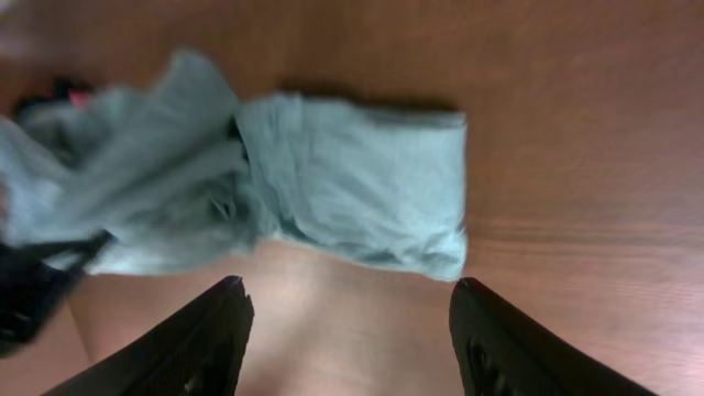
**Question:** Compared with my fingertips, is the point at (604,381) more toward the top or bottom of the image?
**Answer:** bottom

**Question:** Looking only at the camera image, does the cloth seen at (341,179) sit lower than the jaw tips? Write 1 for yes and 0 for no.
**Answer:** 0

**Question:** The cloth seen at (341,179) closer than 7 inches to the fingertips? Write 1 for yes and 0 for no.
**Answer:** 0

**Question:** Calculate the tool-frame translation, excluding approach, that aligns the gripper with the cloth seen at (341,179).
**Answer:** 0.3 inches to the left, 1.7 inches down

